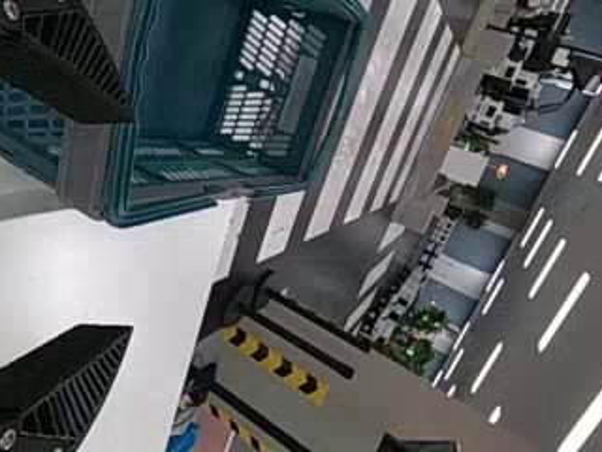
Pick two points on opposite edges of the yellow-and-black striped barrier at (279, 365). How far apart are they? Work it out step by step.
Actual span ~ 79.4 cm
Edge pixels: (225, 330), (325, 396)
Apparent span = sqrt((325 - 225)**2 + (396 - 330)**2) = 120 px
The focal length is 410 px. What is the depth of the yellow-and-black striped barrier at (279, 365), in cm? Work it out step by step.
Depth = focal length * actual span / apparent span = 410 * 79.4 / 120 = 271.3 cm
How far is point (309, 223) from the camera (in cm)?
333.7
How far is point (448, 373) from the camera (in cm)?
1132.7
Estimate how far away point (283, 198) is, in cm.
269.9
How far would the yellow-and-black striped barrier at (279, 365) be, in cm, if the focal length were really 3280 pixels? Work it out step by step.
Depth = focal length * actual span / apparent span = 3280 * 79.4 / 120 = 2170.3 cm
